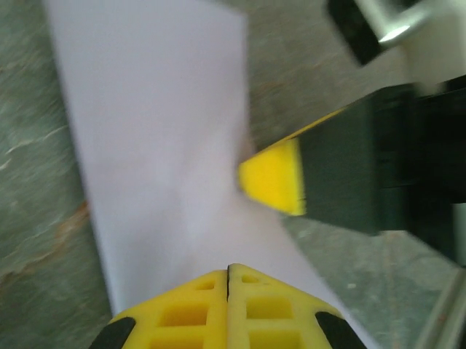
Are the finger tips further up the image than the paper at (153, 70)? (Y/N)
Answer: N.
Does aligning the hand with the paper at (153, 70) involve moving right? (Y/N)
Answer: N
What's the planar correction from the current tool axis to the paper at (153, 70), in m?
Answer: The gripper should go 0.039 m left and 0.057 m up.
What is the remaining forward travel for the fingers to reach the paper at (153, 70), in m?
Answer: That'd be 0.077 m.
